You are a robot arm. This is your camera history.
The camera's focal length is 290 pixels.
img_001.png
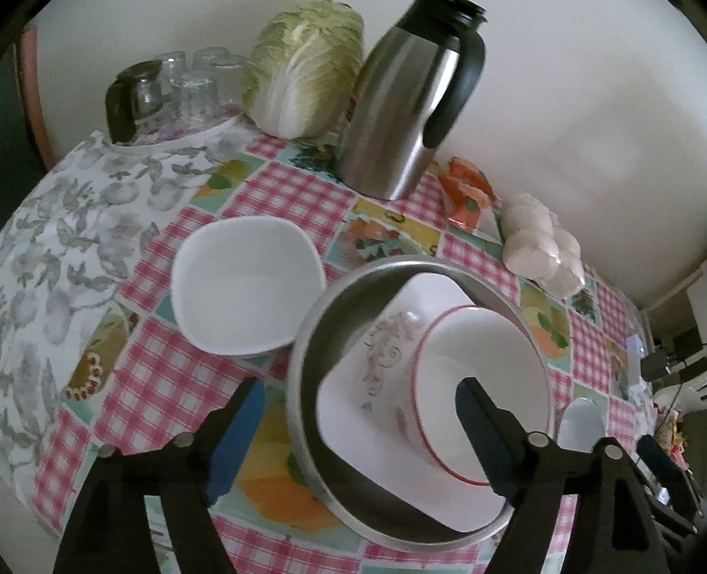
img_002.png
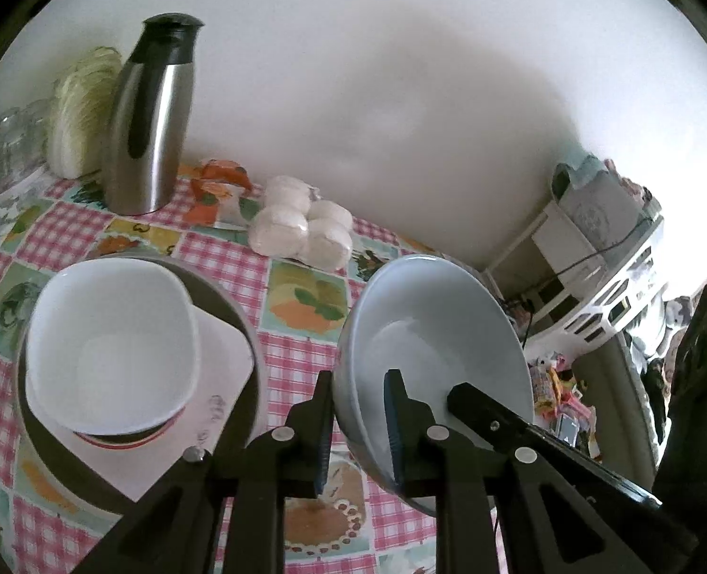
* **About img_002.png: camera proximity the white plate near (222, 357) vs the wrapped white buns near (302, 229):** The white plate
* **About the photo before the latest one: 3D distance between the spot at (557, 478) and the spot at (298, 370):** 148 mm
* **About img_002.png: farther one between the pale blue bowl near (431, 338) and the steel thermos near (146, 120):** The steel thermos
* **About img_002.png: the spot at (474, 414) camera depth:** 128 mm
